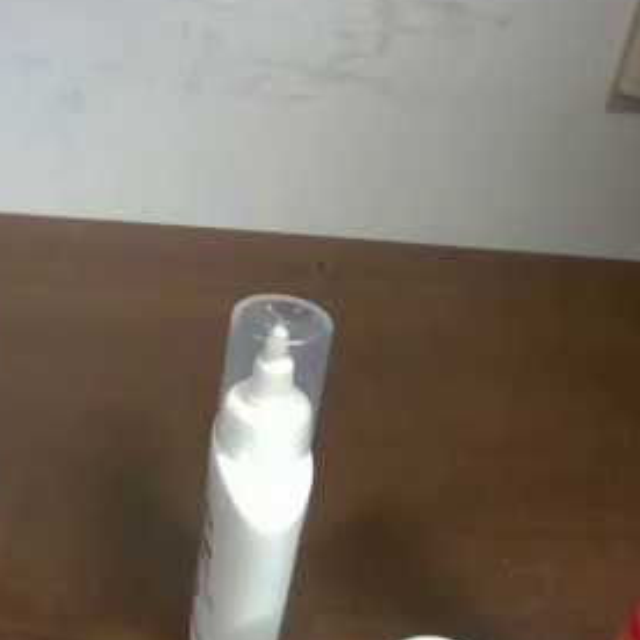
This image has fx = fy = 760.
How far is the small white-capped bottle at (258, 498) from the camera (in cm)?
22.0
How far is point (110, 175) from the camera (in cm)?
60.6
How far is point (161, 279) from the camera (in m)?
0.540
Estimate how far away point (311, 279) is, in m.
0.562
